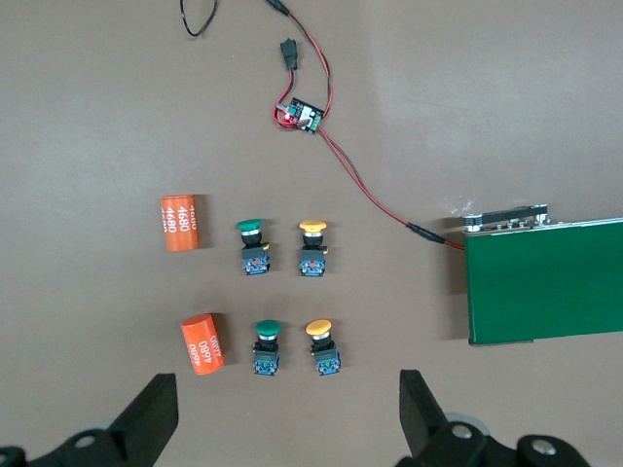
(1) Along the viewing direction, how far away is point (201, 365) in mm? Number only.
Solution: 563
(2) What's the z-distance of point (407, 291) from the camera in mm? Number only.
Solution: 574
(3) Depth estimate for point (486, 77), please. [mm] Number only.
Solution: 520
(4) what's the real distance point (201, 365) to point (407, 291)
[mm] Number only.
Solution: 330
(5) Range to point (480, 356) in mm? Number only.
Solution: 584
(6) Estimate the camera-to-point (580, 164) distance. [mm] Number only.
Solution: 531
